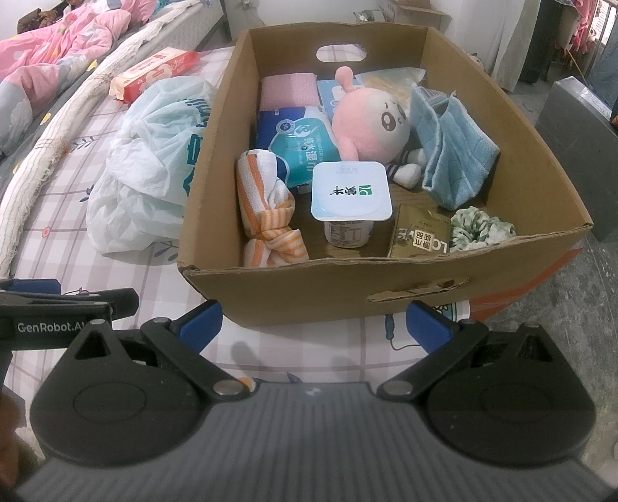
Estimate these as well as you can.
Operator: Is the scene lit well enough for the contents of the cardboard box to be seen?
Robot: Yes, the scene is lit well enough for the contents of the box to be seen.
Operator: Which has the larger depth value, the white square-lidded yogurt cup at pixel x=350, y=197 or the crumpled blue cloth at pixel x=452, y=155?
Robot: the crumpled blue cloth
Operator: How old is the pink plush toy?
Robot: Cannot be determined from the photo
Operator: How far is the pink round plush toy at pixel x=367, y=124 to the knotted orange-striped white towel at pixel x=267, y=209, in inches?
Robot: 5.3 inches
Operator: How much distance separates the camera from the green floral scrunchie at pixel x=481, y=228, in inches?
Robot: 10.0 inches
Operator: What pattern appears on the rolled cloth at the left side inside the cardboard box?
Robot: Orange and white stripes
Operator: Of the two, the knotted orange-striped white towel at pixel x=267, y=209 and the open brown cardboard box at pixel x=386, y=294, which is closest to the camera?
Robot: the open brown cardboard box
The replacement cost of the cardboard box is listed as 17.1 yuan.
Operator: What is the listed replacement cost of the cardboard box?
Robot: 17.1 yuan
